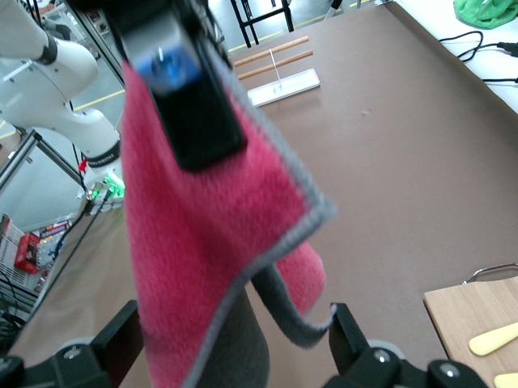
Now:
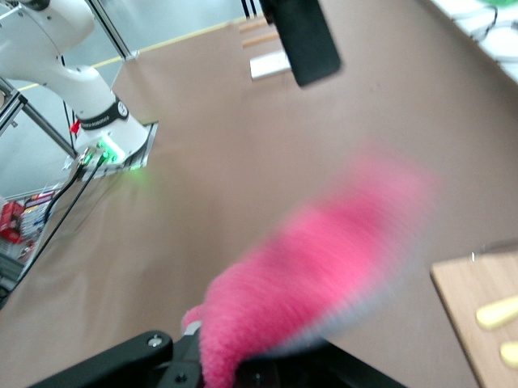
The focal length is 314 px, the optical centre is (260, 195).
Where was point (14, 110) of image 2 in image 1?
[30, 147]
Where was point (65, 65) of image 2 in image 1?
[72, 109]
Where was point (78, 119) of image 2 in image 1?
[85, 157]
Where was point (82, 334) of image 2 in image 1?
hidden
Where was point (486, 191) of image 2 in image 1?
[476, 214]
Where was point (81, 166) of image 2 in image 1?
[89, 201]
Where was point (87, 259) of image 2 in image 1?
[95, 293]
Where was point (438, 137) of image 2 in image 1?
[428, 161]
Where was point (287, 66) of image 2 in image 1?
[283, 95]
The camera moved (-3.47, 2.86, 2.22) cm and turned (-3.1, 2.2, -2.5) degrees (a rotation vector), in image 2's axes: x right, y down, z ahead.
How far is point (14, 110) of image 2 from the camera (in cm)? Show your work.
Same point in image 1: (30, 147)
Lens distortion: small
Without the rotation = (30, 147) rotated by (3.1, -2.2, 2.5) degrees = (11, 117)
Shift in y = 117 - 110 = 7 px, too small to triangulate
Depth by eye ≈ 146.3 cm
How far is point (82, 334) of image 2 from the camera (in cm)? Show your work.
Same point in image 1: hidden, so can't triangulate
Depth by eye ≈ 58.9 cm
